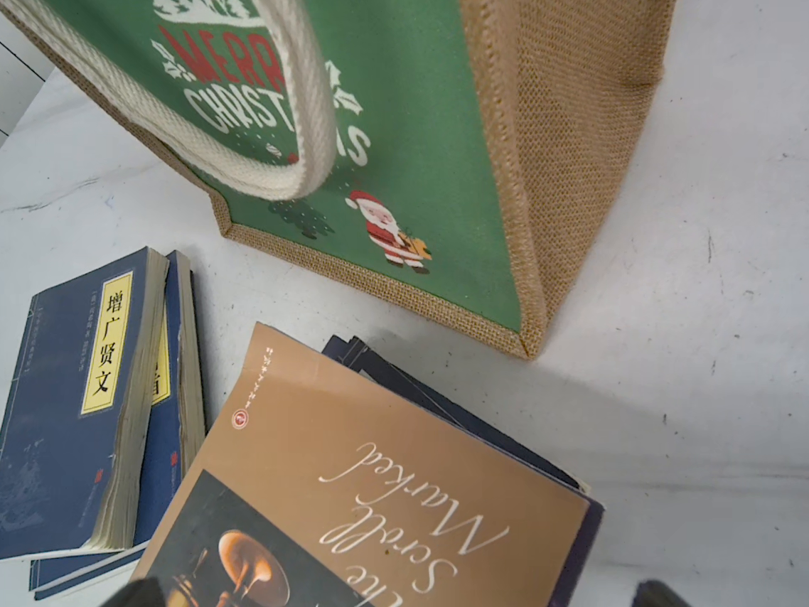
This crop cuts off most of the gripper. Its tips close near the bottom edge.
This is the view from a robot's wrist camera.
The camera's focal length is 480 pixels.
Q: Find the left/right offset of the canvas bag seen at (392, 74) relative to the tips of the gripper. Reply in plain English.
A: Taken left-right from the claw, the canvas bag is located 2 millimeters left.
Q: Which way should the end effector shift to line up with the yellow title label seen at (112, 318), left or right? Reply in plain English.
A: For alignment with the yellow title label seen at (112, 318), the direction of travel is left.
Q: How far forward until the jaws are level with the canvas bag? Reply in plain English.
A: Ignoring sideways offset, the canvas bag is ahead of the fingertips along the approach axis by 106 millimeters.
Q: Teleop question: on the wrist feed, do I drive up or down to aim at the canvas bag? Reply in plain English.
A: In the camera picture, the jaws need to travel toward the canvas bag by going up.
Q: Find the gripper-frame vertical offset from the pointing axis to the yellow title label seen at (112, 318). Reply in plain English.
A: For the arm to point straight at the yellow title label seen at (112, 318), its up/down shift in the gripper's own frame is 50 millimeters down.
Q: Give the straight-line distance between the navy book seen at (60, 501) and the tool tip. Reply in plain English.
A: Measured from the fingertips, the navy book seen at (60, 501) is 278 millimeters away.
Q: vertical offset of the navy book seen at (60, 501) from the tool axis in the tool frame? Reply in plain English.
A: The TCP, moving up or down in gripper coordinates to center on the navy book seen at (60, 501), needs to go 122 millimeters down.
